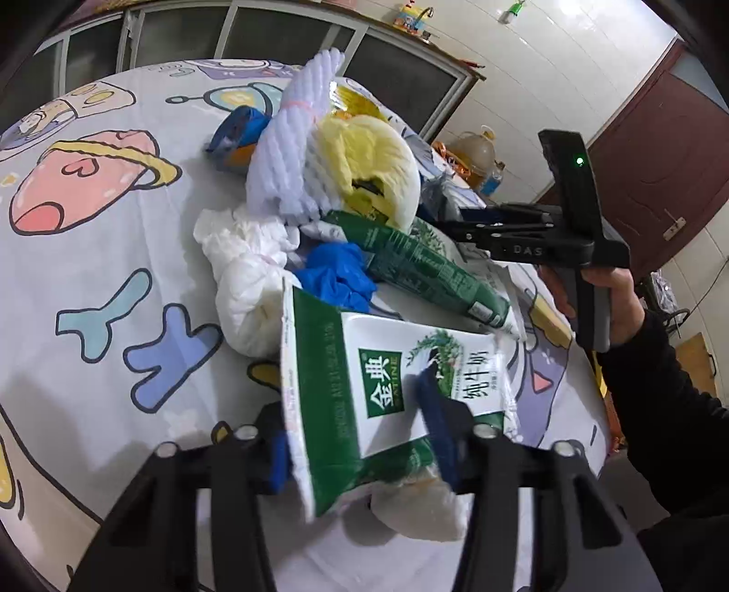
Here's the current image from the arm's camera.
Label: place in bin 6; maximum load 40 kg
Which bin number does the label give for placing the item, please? Bin 6
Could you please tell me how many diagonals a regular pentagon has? A regular pentagon has five diagonals.
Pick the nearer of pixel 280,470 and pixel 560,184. pixel 280,470
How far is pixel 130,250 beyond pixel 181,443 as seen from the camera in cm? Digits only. 2.8
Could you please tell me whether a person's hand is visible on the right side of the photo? Yes, a hand is visible on the right, holding a black device.
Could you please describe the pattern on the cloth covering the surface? Colourful cartoon drawings with dark outlines
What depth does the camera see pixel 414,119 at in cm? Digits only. 103.5
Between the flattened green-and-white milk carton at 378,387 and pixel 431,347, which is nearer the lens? flattened green-and-white milk carton at 378,387
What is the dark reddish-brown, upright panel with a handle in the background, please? A door
